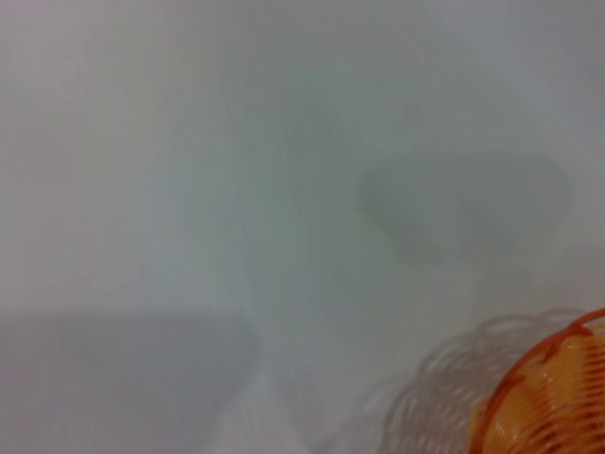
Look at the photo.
Tell me: the spot at pixel (x=255, y=395) or the spot at pixel (x=593, y=275), which is nearer the camera?
1) the spot at pixel (x=255, y=395)
2) the spot at pixel (x=593, y=275)
Answer: 1
Give me the depth of the spot at pixel (x=99, y=169).
1) 10 inches
2) 17 inches
Answer: 1
Where along the depth axis is the spot at pixel (x=363, y=218), counting from the camera?
1) 47 inches
2) 10 inches
3) 17 inches
4) 28 inches
Answer: 2
What is the distance between the camera and the spot at pixel (x=258, y=238)?
1) 6 inches
2) 10 inches
Answer: 2
How far from the camera would you say the spot at pixel (x=394, y=326) is?
1) 58 inches
2) 17 inches
3) 9 inches
4) 32 inches
Answer: 3
Please report the distance between the lens and the spot at pixel (x=453, y=62).
1) 12 inches
2) 8 inches
Answer: 1
